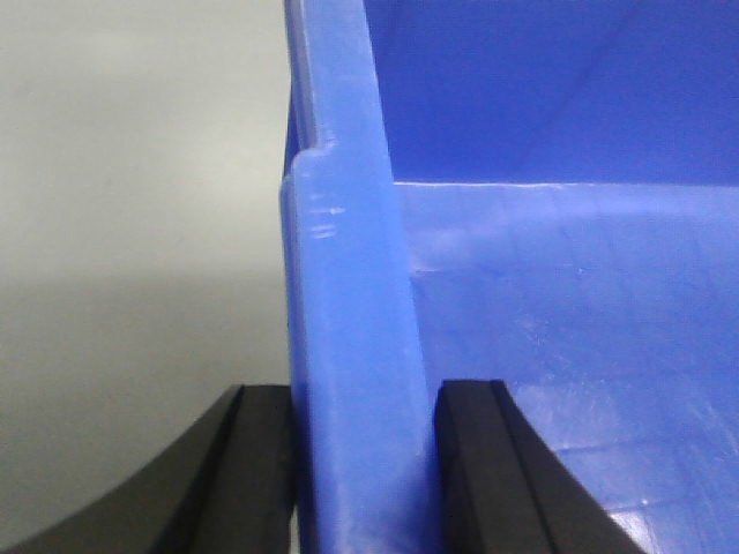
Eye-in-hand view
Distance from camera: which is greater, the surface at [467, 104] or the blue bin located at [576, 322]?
Looks like the blue bin located at [576, 322].
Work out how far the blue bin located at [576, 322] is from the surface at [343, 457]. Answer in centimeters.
That's roughly 25.4 centimeters.
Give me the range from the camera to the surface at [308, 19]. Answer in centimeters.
About 11.4 centimeters from the camera.
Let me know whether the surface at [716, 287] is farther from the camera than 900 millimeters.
no
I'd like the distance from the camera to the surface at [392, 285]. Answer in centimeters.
9.7 centimeters from the camera.
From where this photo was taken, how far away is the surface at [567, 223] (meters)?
It's roughly 0.337 meters from the lens.
